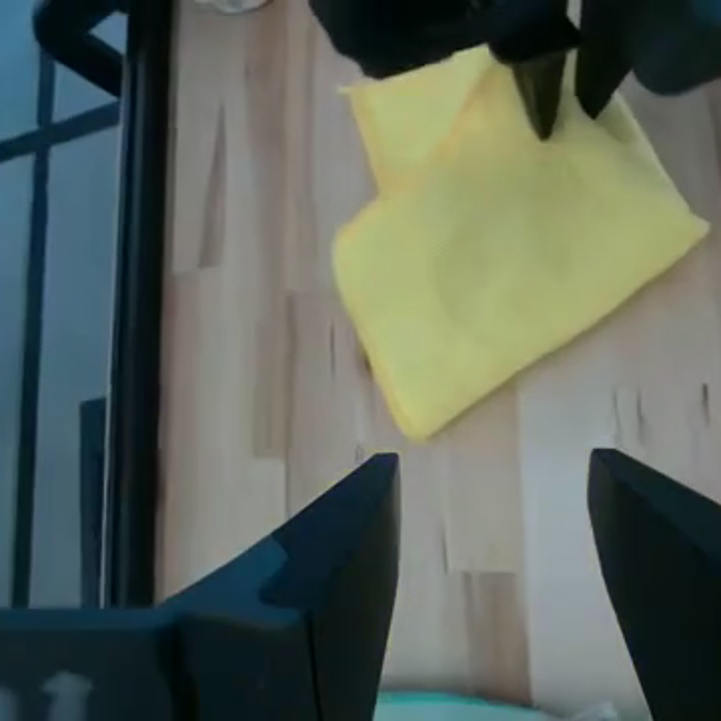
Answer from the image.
(1) Looking at the image, is the yellow cloth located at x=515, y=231 situated on the gripper's left or right?
Solution: Right, judging by the image.
(2) Homework: in the wrist camera image, how far above or below the gripper axis is the yellow cloth?
Solution: Move 1.2 centimetres up.
(3) find the forward offset of the yellow cloth from the fingertips along the tool axis
Solution: That'd be 20.7 centimetres.
